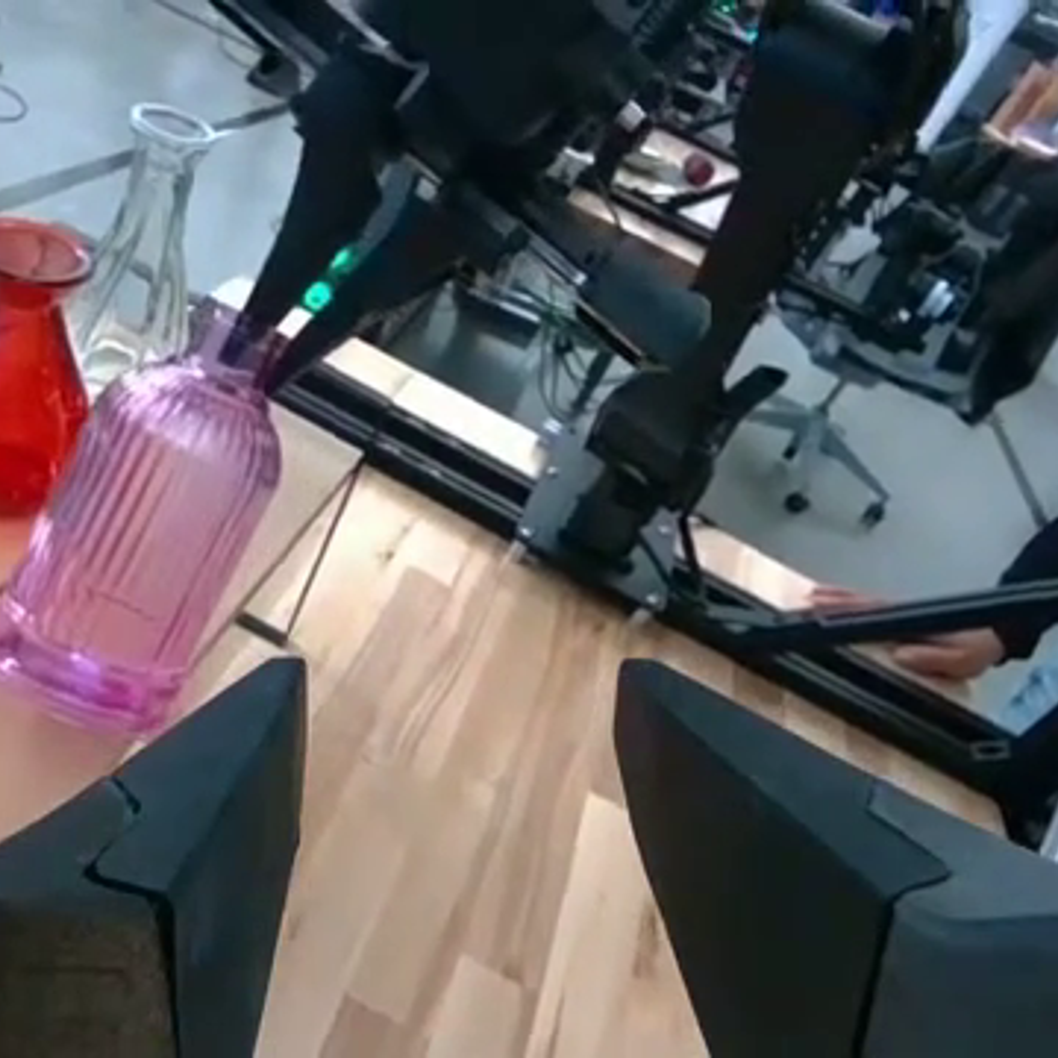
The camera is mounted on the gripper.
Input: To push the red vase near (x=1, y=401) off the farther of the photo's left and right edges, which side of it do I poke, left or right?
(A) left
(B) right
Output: A
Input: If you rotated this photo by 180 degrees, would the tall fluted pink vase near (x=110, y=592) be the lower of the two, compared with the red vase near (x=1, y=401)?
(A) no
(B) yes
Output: A
